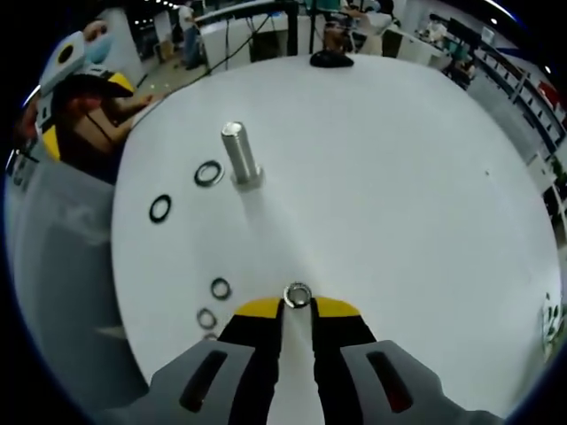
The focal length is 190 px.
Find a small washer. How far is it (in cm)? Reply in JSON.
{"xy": [297, 295], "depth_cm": 13.2}
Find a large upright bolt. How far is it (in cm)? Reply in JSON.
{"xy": [240, 155], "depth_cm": 14.3}
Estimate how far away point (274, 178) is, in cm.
18.5
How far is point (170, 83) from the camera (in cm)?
198.7
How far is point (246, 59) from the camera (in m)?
1.344
